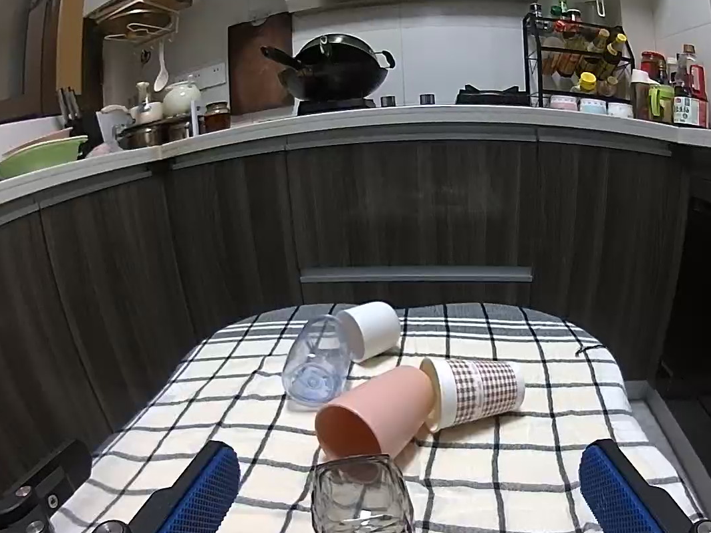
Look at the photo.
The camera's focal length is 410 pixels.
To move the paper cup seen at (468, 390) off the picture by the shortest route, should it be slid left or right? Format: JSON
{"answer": "right"}
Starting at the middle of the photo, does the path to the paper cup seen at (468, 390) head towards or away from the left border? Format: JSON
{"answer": "away from"}
